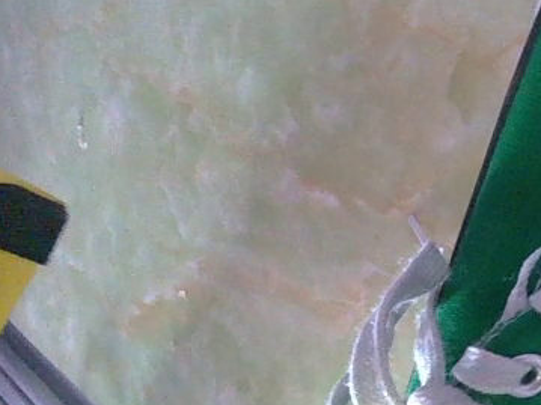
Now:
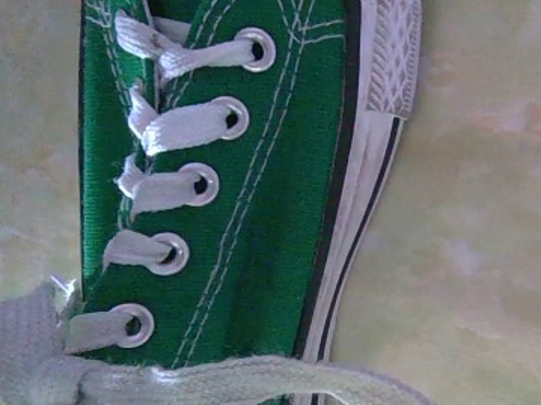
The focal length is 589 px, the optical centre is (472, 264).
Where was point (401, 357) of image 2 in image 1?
out of view
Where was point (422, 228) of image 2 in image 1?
out of view
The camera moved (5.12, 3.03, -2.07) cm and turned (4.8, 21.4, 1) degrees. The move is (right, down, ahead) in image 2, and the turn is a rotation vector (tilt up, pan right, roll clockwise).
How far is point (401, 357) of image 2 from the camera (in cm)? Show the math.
Same point in image 1: out of view, so can't triangulate
Depth by eye ≈ 16.9 cm
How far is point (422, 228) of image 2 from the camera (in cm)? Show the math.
Same point in image 1: out of view, so can't triangulate
Depth by eye ≈ 16.5 cm
